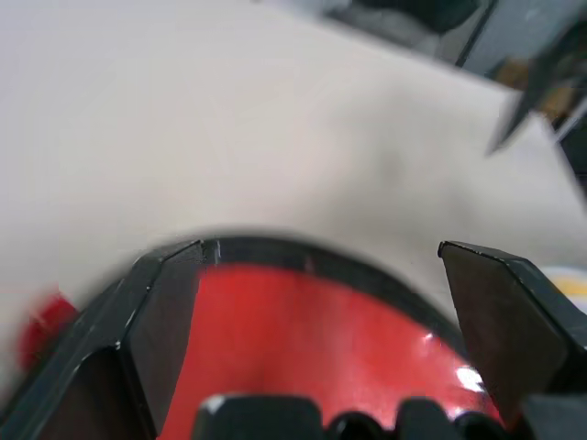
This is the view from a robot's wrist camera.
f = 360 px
Find out if the spot at (441, 205) is farther than 500 millimeters from the camera
no
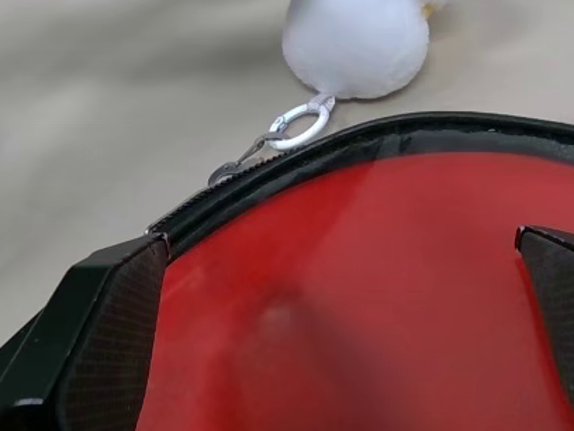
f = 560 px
Find out if the spot at (359, 182) is farther than 200 millimeters from the camera
no
